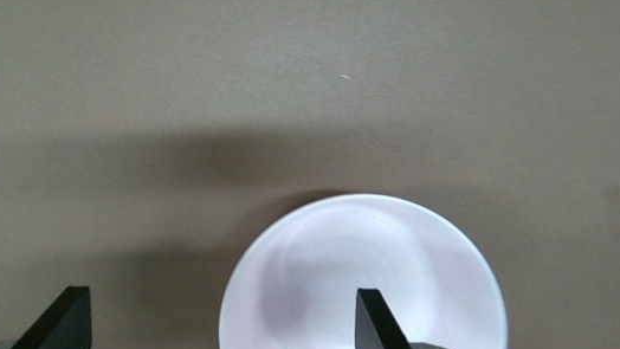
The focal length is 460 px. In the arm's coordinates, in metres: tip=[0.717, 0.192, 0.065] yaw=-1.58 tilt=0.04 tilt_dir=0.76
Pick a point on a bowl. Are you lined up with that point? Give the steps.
Bowl: pixel (344, 291)
Spot straight below the gripper: (237, 237)
Gap right in the image ≈ 0.055 m
Gap up in the image ≈ -0.028 m
Image right, in the arm's axes = (cos(yaw), sin(yaw)) = (cos(-1.58), sin(-1.58)) = (-0.009, -1.000)
Image up, in the arm's axes = (-sin(yaw), cos(yaw)) = (1.000, -0.009)
Move = gap right × image right + gap up × image up = 0.055 × (-0.009, -1.000) + (-0.028) × (1.000, -0.009) = (-0.028, -0.055) m
Target = tip + move = (0.717, 0.192) + (-0.028, -0.055) = (0.689, 0.137) m
Length of the move = √((-0.028)² + (-0.055)²) = 0.062 m
Lined up (within 0.02 m)? 0.062 ≥ 0.02, so no
